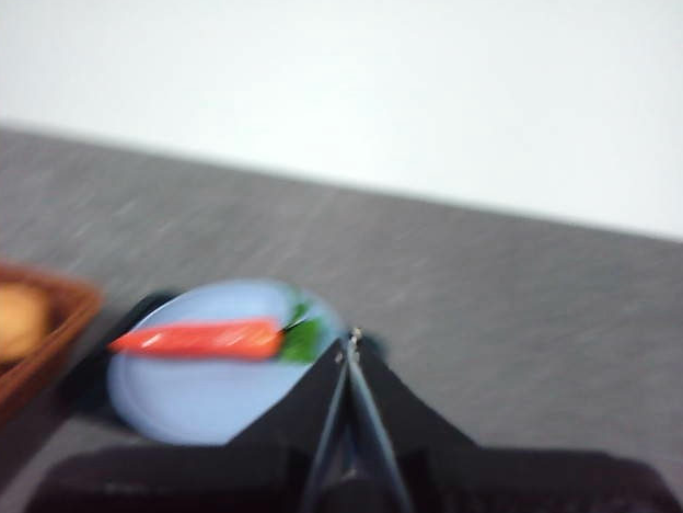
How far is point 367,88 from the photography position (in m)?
0.744

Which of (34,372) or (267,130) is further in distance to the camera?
(267,130)

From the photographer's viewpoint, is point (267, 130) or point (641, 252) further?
point (267, 130)

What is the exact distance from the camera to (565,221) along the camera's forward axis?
76.9cm

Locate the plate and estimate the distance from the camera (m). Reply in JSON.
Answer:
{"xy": [187, 401], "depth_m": 0.425}

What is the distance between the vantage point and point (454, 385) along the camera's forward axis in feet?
1.544

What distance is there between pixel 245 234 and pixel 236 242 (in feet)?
0.081

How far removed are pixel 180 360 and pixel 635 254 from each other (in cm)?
62.1

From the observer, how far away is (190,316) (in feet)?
1.625

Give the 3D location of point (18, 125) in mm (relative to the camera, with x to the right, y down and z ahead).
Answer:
(-601, -243, 927)

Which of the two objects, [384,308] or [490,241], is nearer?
[384,308]

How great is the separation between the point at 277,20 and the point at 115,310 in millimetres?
471

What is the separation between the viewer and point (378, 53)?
71.5 centimetres

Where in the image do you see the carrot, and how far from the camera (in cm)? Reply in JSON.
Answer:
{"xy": [203, 340], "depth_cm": 43.6}

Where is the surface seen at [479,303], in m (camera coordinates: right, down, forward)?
(0.164, 0.055, 0.582)

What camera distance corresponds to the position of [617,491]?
52 millimetres

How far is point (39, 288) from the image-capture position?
0.460 m

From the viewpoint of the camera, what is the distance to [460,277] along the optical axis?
24.44 inches

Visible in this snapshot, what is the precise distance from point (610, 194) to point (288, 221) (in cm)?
48.4
